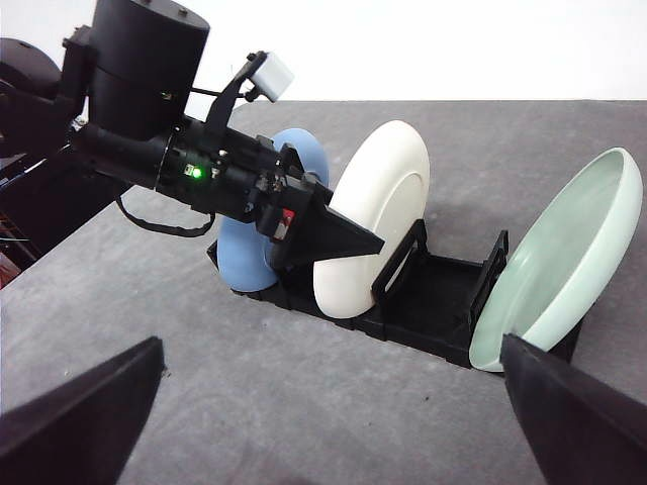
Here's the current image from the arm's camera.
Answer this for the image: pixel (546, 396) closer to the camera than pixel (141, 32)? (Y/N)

Y

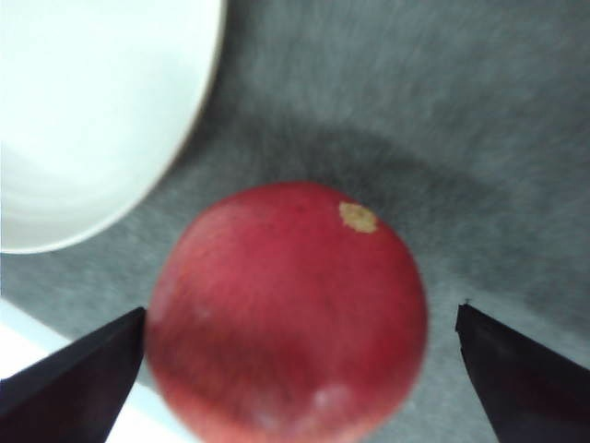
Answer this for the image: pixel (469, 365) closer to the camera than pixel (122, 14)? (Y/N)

Y

